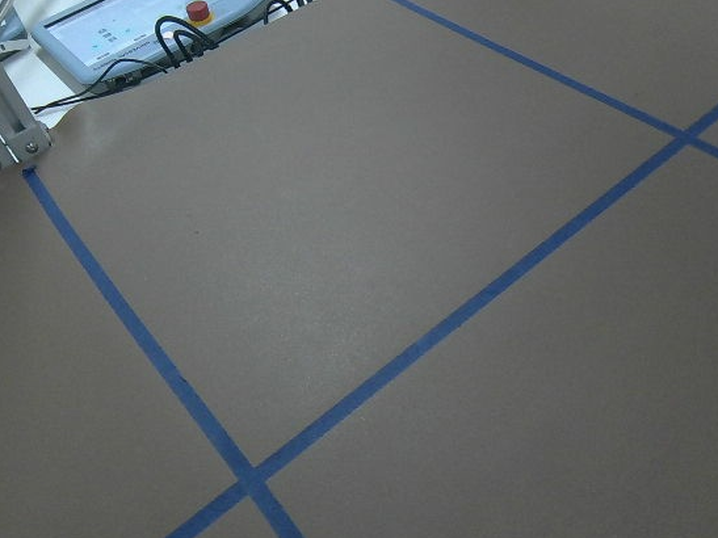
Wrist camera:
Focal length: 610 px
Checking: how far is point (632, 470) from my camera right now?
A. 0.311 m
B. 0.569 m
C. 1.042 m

A.

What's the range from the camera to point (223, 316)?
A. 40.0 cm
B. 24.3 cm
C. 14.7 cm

A.

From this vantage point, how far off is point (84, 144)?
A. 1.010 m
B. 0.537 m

B.

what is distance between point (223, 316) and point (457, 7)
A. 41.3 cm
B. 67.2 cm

A.

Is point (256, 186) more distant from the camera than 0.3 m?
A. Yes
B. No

A.

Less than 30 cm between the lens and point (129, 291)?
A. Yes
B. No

B.

